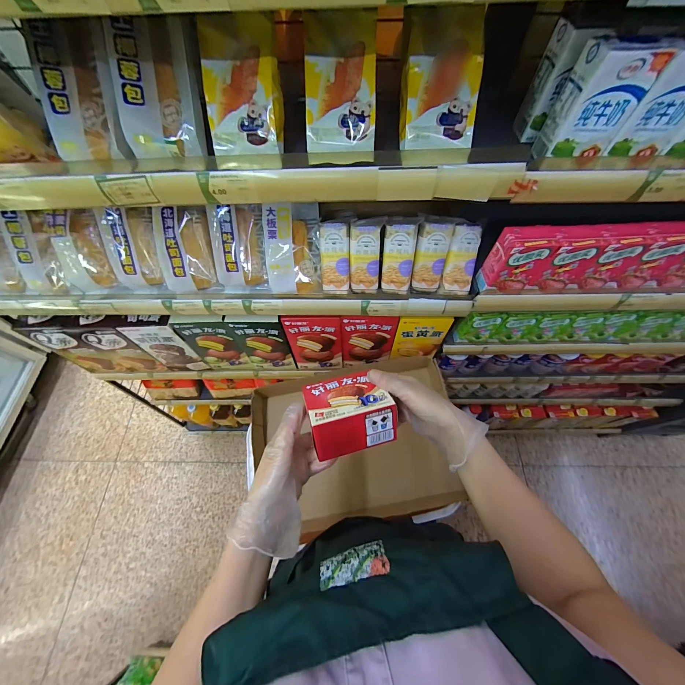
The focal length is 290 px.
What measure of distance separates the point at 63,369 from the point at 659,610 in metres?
2.734

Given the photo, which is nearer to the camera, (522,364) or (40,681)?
(522,364)

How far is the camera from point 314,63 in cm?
31.7

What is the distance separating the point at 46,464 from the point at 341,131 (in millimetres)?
1756

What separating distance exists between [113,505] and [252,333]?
1.200 m

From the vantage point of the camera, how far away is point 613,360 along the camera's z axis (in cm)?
73.7

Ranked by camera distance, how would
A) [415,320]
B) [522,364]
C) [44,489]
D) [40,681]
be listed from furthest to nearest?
[44,489]
[40,681]
[522,364]
[415,320]

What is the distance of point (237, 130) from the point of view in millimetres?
341

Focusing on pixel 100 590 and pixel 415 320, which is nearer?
pixel 415 320

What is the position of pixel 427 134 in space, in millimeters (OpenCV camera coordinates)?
(99, -242, 339)

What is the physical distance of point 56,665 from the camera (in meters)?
0.984

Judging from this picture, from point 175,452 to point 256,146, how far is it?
4.471ft

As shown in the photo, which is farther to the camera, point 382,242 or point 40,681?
point 40,681

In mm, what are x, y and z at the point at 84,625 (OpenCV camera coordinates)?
(-914, 1005, 1031)

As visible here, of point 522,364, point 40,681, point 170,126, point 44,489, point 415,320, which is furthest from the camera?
point 44,489

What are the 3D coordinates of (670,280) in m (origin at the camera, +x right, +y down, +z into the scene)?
(0.512, -0.097, 0.453)

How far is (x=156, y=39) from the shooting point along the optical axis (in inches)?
12.66

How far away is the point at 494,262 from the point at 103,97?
53.1cm

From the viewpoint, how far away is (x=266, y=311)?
1.727 ft

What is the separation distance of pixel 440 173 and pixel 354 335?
1.152 ft

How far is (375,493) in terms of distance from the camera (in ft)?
1.987

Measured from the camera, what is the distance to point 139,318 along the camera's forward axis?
591mm

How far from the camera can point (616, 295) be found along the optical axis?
0.473m
